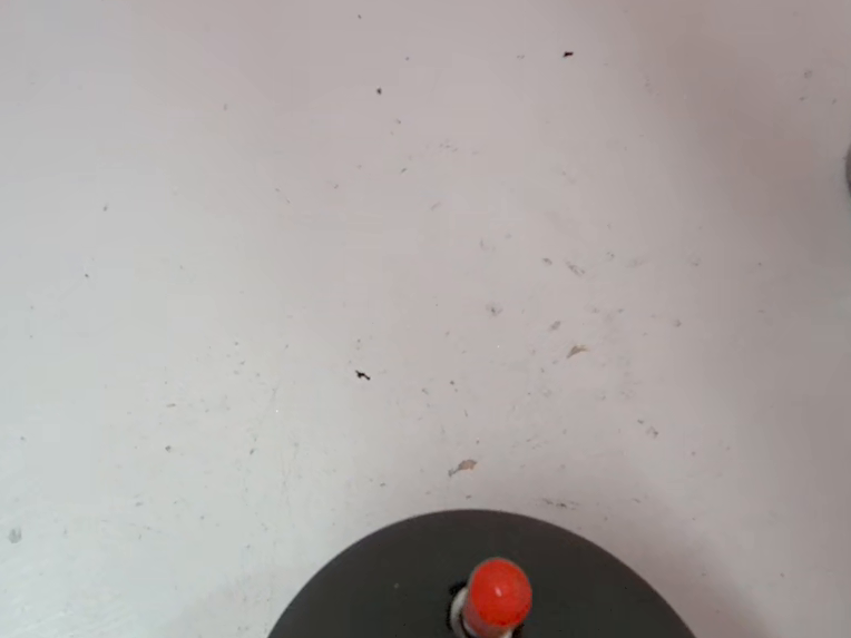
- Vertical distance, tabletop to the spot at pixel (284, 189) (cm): 0.0
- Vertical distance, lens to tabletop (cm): 26.6
